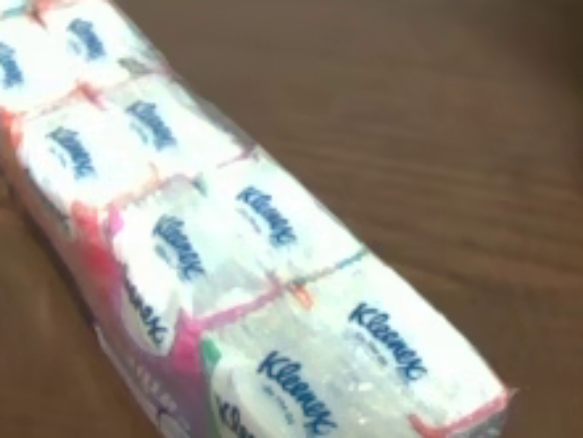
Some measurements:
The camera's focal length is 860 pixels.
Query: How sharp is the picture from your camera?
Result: The picture is soft and blurry, though the large lettering can still be read.
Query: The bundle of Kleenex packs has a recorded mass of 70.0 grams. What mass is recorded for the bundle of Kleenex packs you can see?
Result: 70.0 grams
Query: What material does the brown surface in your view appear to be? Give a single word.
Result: Wood
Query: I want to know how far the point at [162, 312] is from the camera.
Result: 21.0 cm.
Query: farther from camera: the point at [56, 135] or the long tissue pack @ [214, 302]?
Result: The point at [56, 135].
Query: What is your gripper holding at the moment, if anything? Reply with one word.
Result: Nothing
